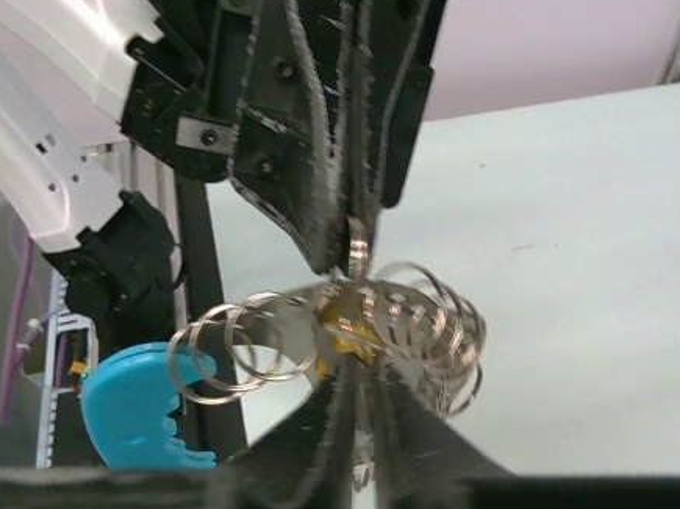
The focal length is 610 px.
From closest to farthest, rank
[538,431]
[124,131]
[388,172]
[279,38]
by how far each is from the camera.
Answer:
[279,38] < [388,172] < [124,131] < [538,431]

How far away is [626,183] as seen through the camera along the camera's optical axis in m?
0.70

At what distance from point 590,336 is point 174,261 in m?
0.41

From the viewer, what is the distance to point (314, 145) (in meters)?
0.15

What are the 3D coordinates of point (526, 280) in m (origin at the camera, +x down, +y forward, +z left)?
(0.026, 0.606, -0.187)

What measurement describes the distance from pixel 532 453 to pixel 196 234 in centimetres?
41.0

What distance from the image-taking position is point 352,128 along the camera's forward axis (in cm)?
15.8

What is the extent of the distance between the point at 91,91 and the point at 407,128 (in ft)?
0.65

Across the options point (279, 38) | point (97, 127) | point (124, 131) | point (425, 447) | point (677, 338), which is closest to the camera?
point (425, 447)

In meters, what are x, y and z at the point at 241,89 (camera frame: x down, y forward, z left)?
(-0.054, 0.207, 0.032)

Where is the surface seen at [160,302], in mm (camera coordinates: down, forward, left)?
(43, 549, 159)

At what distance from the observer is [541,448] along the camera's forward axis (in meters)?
0.48

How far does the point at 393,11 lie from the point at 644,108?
0.75 meters

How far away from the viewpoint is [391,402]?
0.11 m

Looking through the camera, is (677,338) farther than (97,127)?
No

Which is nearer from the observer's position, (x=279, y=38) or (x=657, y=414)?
(x=279, y=38)

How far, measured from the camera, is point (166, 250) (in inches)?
20.20

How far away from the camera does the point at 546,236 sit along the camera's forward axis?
64.8 cm

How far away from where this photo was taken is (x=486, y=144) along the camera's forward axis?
767 mm

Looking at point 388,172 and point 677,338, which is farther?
point 677,338

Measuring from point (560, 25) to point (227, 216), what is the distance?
505 millimetres

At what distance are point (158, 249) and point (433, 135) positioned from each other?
413 mm

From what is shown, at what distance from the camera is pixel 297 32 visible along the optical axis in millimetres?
170
